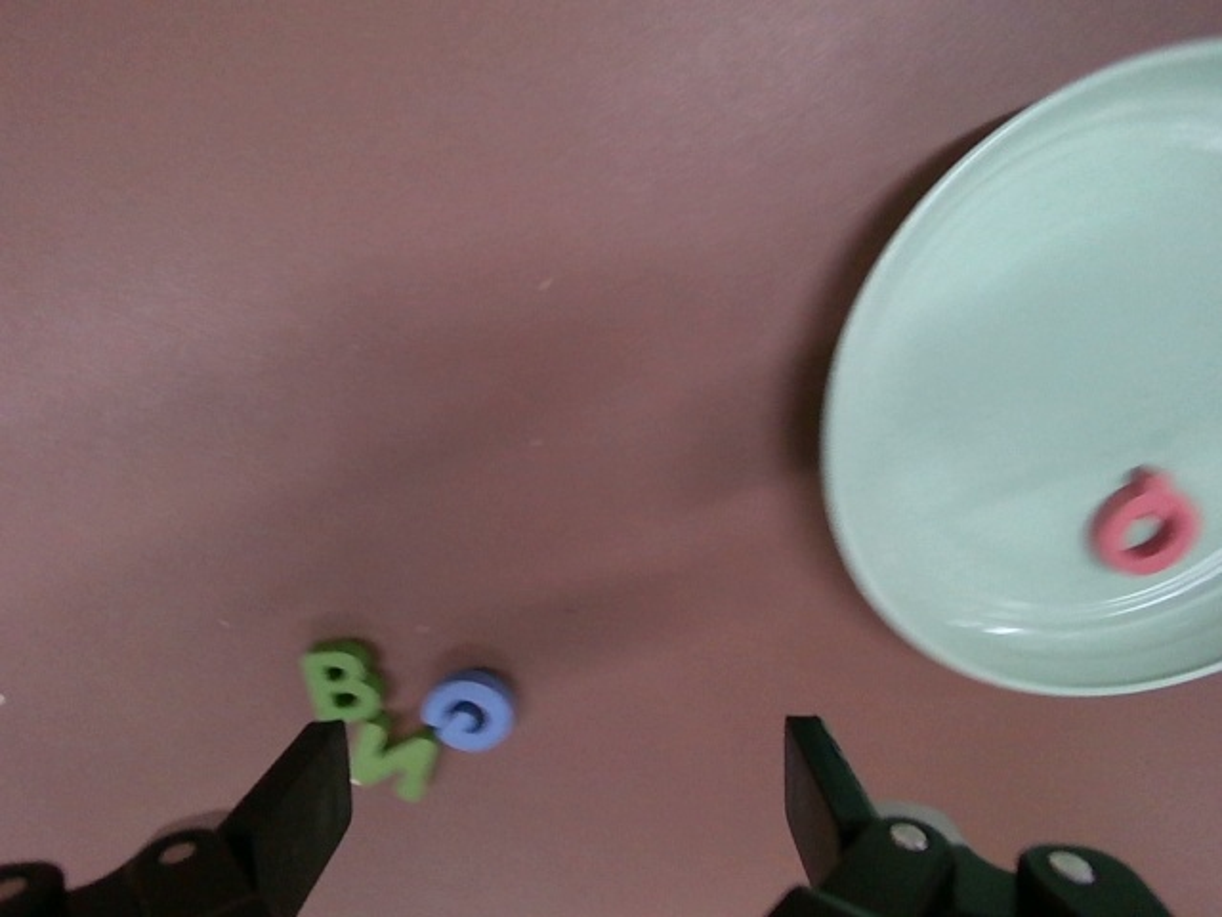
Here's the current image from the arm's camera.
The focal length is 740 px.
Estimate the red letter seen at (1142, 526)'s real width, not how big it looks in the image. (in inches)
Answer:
1.3in
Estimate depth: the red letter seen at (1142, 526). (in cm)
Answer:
25.2cm
